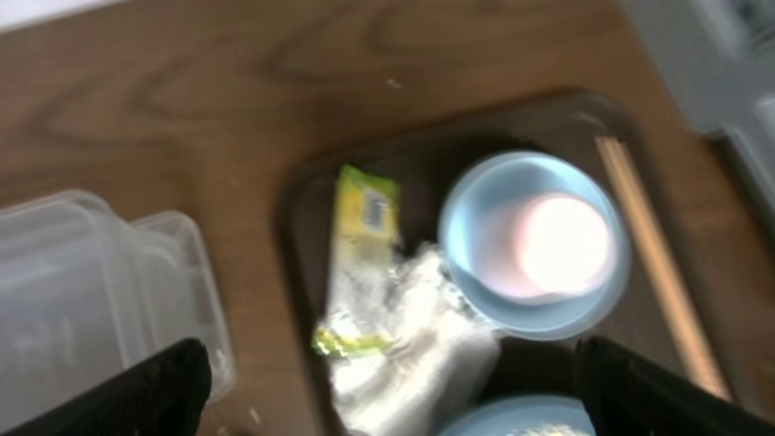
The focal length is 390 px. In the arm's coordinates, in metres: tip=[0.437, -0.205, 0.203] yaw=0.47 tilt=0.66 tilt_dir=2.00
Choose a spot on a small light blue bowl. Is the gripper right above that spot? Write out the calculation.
Small light blue bowl: pixel (515, 176)
Where the gripper would land: (379, 320)
Offset right in the picture: about 0.092 m
Offset up in the picture: about 0.098 m
Picture right, in the arm's axes = (cos(yaw), sin(yaw)) = (cos(0.47), sin(0.47)) = (0.892, 0.453)
Picture up, in the arm's axes = (-sin(yaw), cos(yaw)) = (-0.453, 0.892)
Move = offset right * picture right + offset up * picture up = 0.092 * (0.892, 0.453) + 0.098 * (-0.453, 0.892) = (0.038, 0.129) m
New position = tip + move = (0.437, -0.205) + (0.038, 0.129) = (0.475, -0.076) m
Distance to move = sqrt(0.038^2 + 0.129^2) = 0.134 m
Lined up (within 0.02 m)? 0.134 >= 0.02, so no
